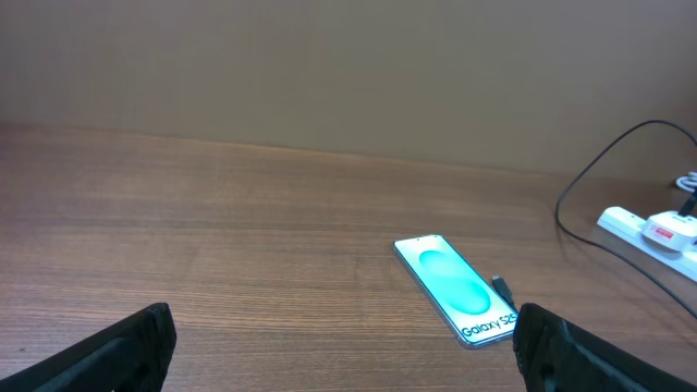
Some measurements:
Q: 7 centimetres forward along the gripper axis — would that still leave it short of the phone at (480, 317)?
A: Yes
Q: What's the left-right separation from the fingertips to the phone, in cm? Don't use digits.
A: Right: twelve centimetres
